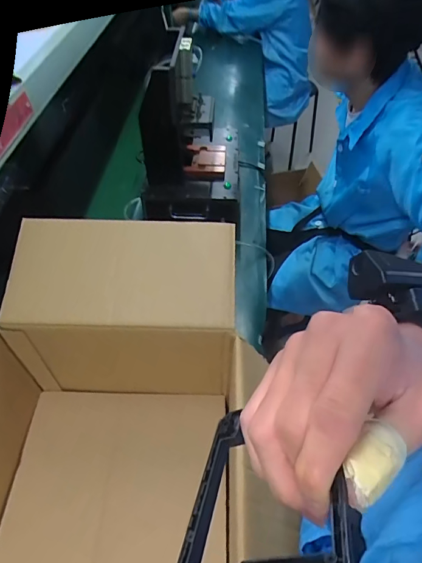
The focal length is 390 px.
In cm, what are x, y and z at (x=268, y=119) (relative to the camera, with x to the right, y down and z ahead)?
(35.9, -101.3, 243.9)

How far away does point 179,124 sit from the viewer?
35.74 inches

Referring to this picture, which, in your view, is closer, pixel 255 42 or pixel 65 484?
pixel 65 484

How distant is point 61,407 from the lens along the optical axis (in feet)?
2.025

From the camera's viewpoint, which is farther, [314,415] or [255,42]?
[255,42]

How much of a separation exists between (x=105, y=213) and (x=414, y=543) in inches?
44.62

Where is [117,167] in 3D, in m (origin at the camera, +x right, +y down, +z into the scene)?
(-0.299, -0.363, 1.241)

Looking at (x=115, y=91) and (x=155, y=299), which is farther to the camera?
(x=115, y=91)

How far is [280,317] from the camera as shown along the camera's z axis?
1555 millimetres

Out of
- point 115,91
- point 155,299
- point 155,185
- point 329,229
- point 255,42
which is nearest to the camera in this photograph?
point 155,299

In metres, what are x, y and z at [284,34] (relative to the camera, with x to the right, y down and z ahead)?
(0.427, -1.436, 2.272)

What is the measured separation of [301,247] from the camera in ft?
3.927

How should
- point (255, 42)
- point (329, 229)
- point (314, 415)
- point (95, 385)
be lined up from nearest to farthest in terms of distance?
point (314, 415)
point (95, 385)
point (329, 229)
point (255, 42)

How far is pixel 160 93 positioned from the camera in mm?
804

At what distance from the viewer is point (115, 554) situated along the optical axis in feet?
1.795

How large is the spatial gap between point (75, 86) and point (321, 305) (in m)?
1.211

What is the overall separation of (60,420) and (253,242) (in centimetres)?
58.8

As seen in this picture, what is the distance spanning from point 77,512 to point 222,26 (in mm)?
2506

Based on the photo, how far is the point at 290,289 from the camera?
1192 mm

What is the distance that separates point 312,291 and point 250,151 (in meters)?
0.511

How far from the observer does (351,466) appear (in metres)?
0.158

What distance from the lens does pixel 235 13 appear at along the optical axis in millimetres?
2128

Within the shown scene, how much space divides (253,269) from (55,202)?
0.574 m
